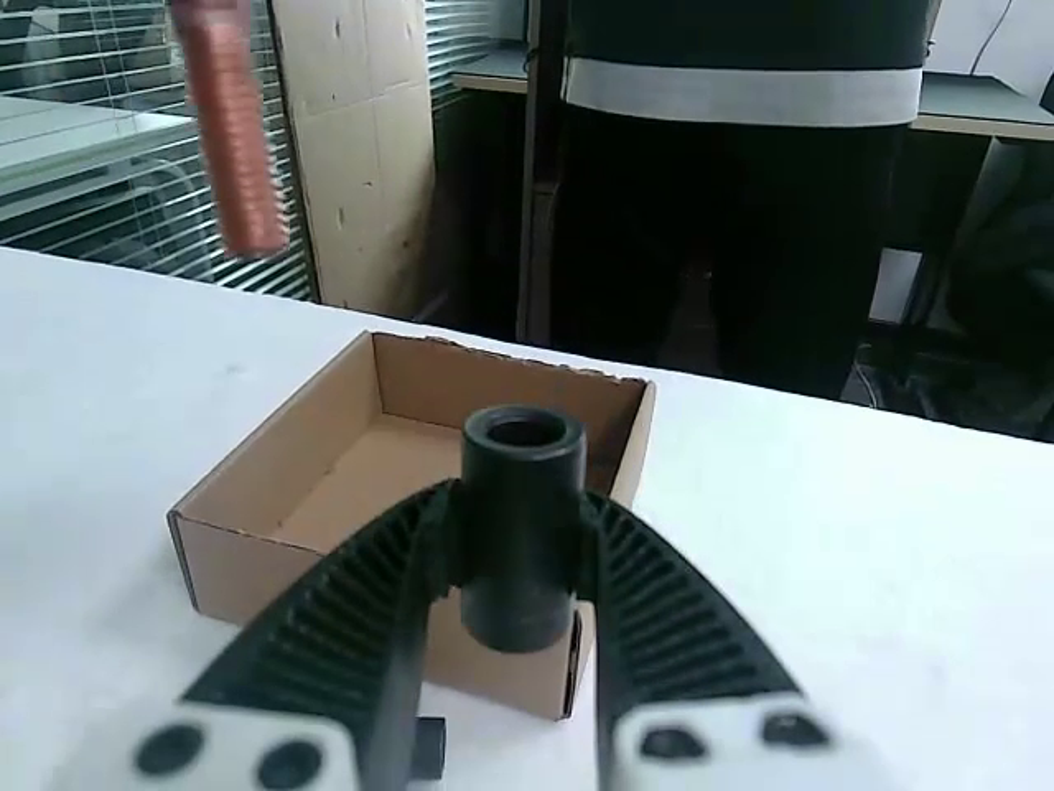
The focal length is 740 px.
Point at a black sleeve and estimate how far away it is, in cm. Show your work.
Location: (522, 577)
Edges: (521, 653), (524, 406)
Span in pixels = √((524 - 521)² + (653 - 406)²) = 247 px
Real span ≈ 4.4 cm
Depth = focal length · real span / span in pixels = 740 · 4.4 / 247 = 13.2 cm
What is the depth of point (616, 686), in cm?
8.5
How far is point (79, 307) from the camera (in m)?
0.509
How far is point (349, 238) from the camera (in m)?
1.386
